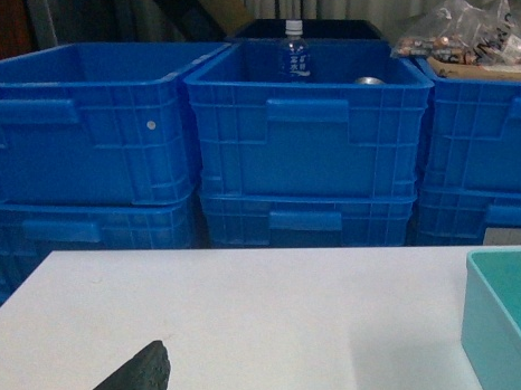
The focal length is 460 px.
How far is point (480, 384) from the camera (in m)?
0.409
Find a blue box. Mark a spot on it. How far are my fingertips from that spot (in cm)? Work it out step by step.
Where the fingertips would meet: at (357, 347), depth ≈ 10.0 cm
Blue box: at (331, 138), depth ≈ 59.2 cm
Ahead = object depth - fingertip depth = 59.2 - 10.0 = 49.2 cm
Right of the fingertips ≈ 0.8 cm
Down from the fingertips ≈ -16.2 cm
Straight-line distance = √(ahead² + right² + down²) = √(49.2² + 0.8² + (-16.2)²) = 51.8 cm
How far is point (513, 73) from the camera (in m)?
0.728
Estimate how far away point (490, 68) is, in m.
0.751
